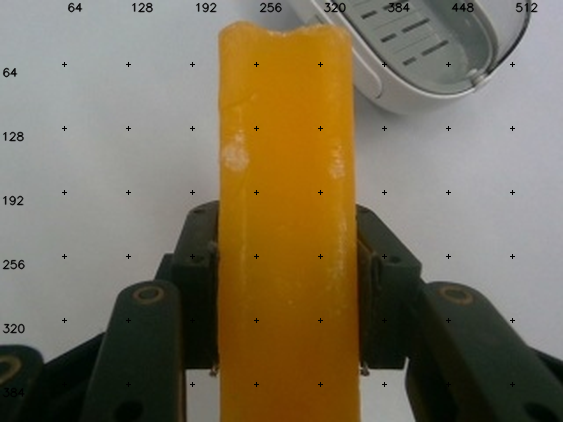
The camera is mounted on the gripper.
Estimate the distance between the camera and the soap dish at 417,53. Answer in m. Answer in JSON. {"estimate_m": 0.201}
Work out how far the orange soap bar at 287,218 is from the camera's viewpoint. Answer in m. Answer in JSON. {"estimate_m": 0.083}
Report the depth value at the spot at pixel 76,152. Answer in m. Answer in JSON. {"estimate_m": 0.205}
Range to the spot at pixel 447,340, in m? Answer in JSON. {"estimate_m": 0.063}
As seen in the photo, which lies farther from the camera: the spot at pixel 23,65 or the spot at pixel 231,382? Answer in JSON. {"estimate": "spot at pixel 23,65"}
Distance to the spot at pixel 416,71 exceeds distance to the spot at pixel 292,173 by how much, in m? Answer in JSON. {"estimate_m": 0.111}
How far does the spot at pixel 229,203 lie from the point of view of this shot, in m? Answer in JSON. {"estimate_m": 0.084}
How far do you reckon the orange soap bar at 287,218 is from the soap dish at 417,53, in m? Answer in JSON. {"estimate_m": 0.159}
